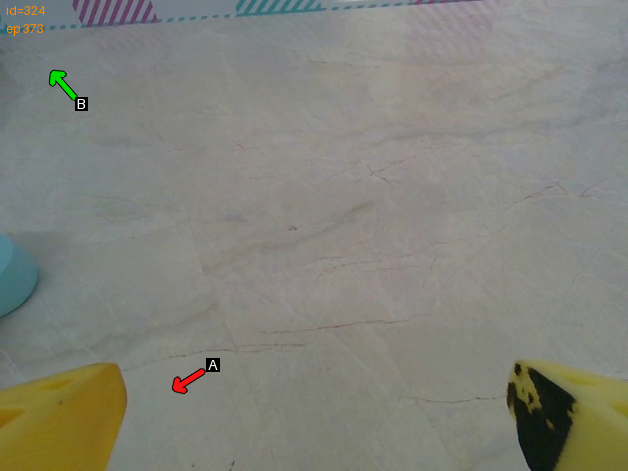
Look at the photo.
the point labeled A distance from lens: 15.9 centimetres
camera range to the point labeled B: 33.7 centimetres
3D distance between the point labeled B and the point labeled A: 32.2 centimetres
